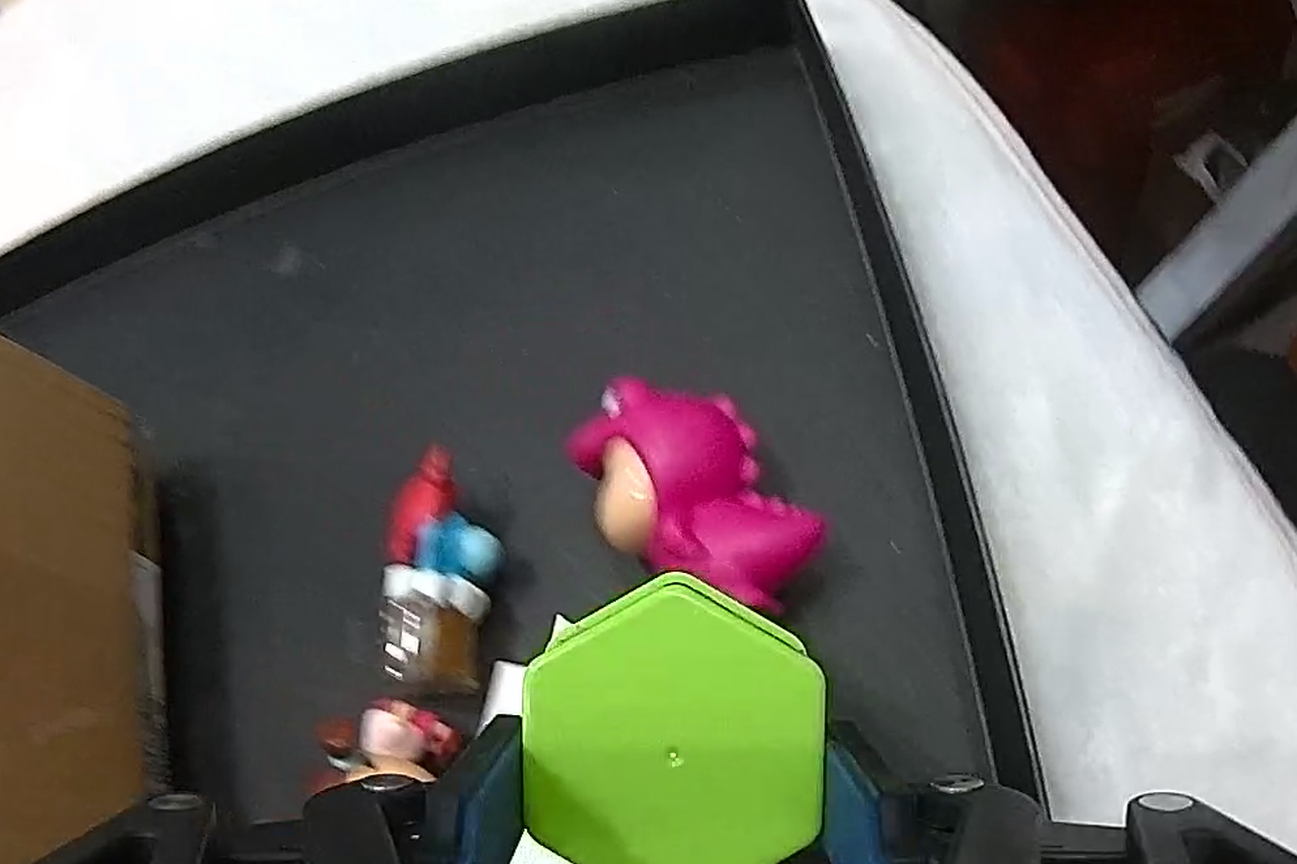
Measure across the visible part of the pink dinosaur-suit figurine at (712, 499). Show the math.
True size ≈ 5.6 cm
Endpoints: (591, 419), (805, 561)
Size in the image = sqrt((805 - 591)^2 + (561 - 419)^2) = 257 px
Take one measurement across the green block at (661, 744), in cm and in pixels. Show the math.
True size ≈ 4.0 cm
Endpoints: (523, 744), (823, 744)
Size in the image = 823 - 523 = 300 px
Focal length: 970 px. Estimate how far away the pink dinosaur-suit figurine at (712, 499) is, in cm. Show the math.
Depth = focal length * true size / size in the image = 970 * 5.6 / 257 = 21.1 cm
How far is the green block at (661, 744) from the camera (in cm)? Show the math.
Depth = focal length * true size / size in the image = 970 * 4.0 / 300 = 12.9 cm
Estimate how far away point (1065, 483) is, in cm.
21.1
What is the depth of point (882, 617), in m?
0.213
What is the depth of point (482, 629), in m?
0.231
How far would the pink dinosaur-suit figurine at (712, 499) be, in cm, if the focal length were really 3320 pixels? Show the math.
Depth = focal length * true size / size in the image = 3320 * 5.6 / 257 = 72.3 cm
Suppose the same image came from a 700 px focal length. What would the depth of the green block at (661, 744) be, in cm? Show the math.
Depth = focal length * true size / size in the image = 700 * 4.0 / 300 = 9.3 cm
